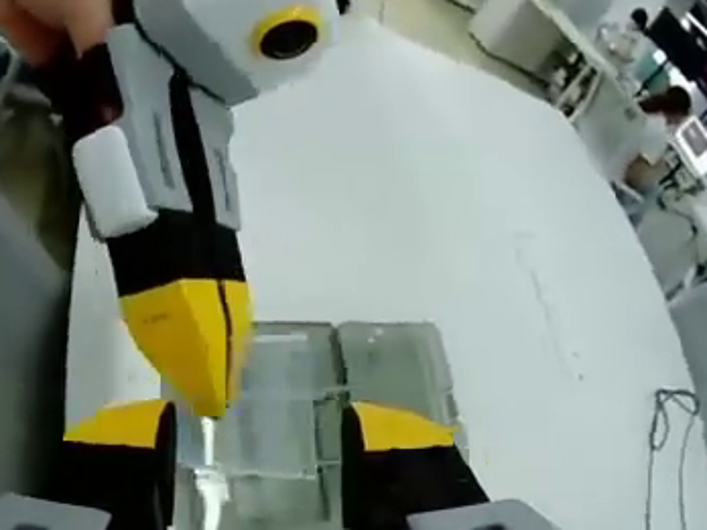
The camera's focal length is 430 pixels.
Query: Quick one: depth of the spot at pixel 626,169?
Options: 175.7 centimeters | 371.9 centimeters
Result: 175.7 centimeters
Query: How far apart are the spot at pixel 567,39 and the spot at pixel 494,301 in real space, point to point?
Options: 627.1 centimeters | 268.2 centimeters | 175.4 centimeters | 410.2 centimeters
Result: 410.2 centimeters
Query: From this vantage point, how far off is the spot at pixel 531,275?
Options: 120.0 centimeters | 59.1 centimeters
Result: 59.1 centimeters
